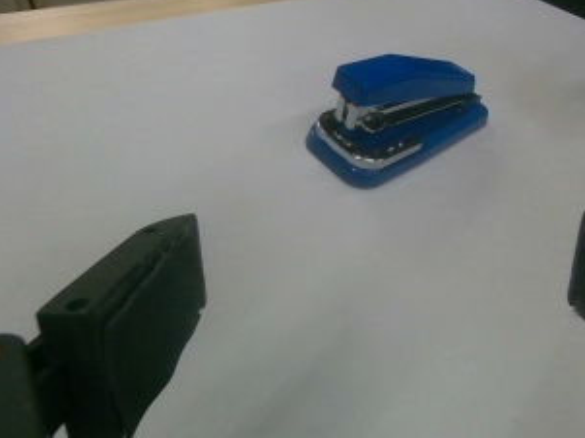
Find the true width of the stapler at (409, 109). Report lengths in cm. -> around 6.7 cm
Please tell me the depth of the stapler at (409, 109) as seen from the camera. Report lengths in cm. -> around 25.4 cm
